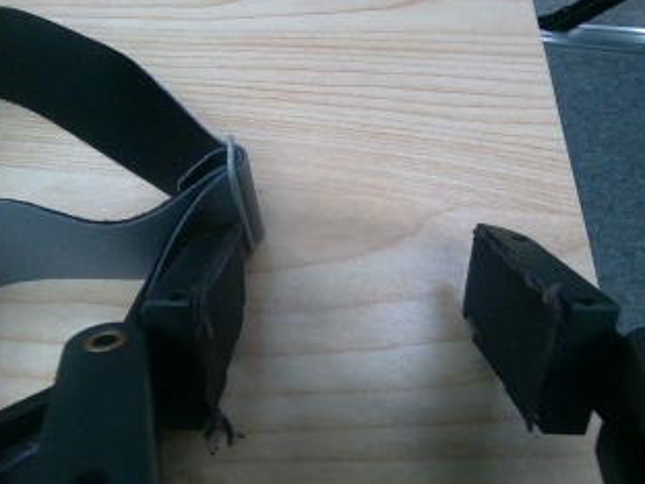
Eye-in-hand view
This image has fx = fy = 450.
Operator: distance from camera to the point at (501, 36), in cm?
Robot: About 16.4 centimeters.
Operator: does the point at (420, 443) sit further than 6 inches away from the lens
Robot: nope
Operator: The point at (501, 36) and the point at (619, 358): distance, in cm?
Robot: roughly 13.6 centimeters
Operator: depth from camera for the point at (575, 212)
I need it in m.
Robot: Approximately 0.127 meters.
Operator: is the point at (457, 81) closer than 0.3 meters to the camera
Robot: yep
